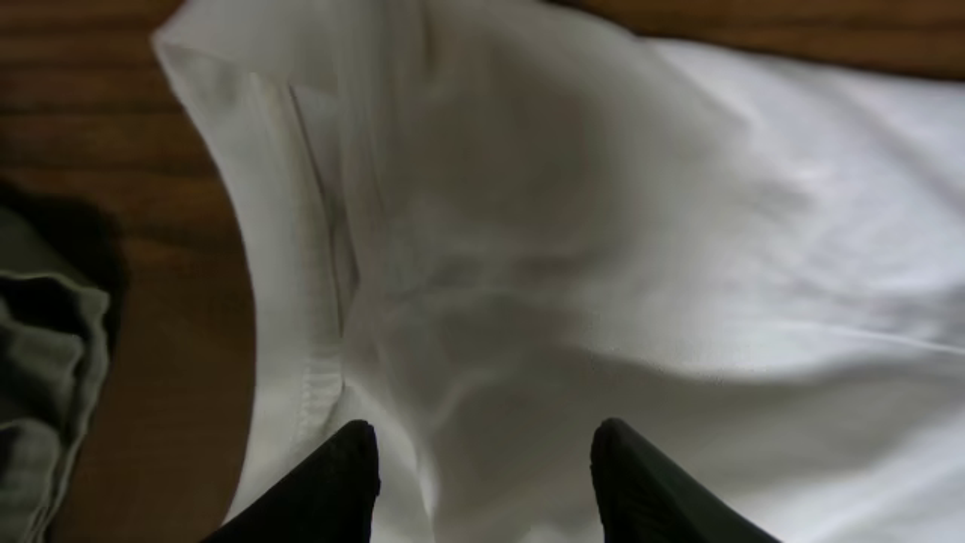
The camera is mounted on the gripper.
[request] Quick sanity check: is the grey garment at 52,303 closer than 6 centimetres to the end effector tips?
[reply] no
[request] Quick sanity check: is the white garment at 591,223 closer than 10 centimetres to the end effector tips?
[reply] yes
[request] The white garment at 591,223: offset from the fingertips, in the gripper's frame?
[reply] right 2.8 centimetres, up 2.6 centimetres and forward 5.1 centimetres
